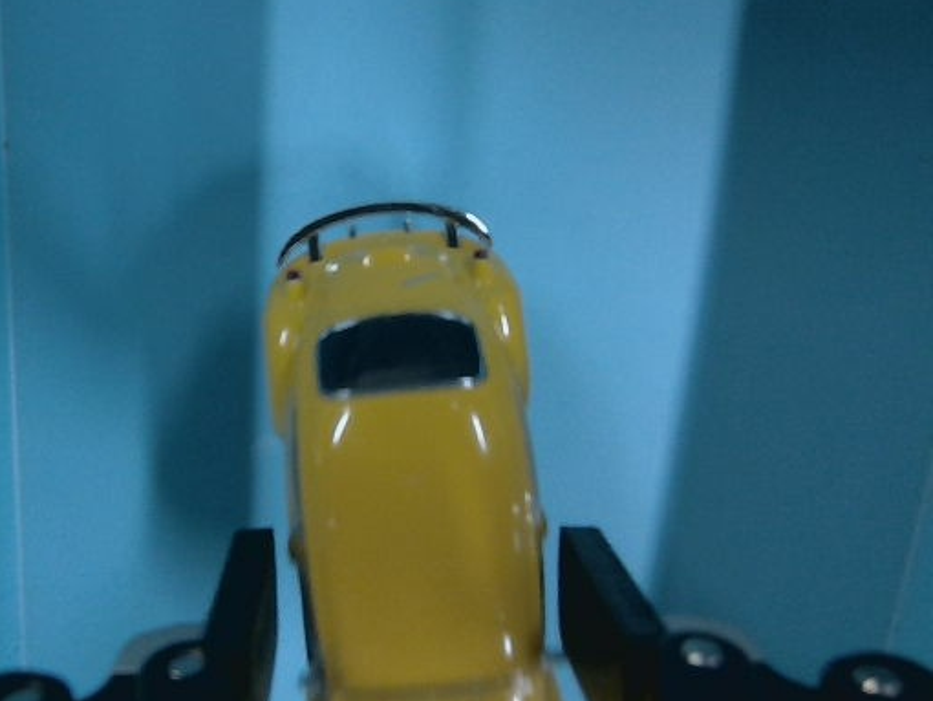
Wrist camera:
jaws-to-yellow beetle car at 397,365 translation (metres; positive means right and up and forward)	(-0.005, 0.046, -0.027)
